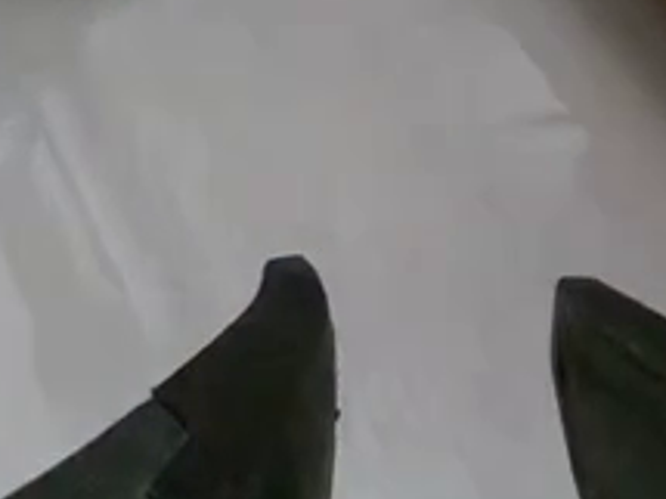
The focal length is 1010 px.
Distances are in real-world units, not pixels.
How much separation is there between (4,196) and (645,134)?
0.24 m

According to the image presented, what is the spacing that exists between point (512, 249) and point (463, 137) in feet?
0.17

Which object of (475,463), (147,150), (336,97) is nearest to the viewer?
(475,463)

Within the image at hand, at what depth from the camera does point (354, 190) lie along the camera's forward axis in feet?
1.08

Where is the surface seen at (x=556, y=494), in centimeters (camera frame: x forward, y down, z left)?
(27.5, 6.5, -6.0)

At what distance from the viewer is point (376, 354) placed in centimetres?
28.9

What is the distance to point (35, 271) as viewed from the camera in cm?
27.8

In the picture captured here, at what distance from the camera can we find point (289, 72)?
358 mm

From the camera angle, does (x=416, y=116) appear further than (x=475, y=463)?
Yes

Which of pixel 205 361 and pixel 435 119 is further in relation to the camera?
pixel 435 119

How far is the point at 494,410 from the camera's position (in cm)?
28.7

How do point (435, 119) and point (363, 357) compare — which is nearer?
point (363, 357)

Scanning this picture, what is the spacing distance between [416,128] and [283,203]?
0.07 metres

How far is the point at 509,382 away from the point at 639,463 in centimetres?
21.3

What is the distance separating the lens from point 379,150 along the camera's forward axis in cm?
34.4

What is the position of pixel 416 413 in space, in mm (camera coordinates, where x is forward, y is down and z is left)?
(280, 44, -23)

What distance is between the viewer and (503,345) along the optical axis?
0.30m

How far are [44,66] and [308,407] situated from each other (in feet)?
0.88

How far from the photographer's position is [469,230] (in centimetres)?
33.0

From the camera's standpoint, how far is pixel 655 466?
81 mm

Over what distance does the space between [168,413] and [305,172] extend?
0.26 m

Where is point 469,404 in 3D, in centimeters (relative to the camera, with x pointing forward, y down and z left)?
(28.6, 4.3, -3.8)

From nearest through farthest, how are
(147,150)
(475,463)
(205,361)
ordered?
(205,361)
(475,463)
(147,150)
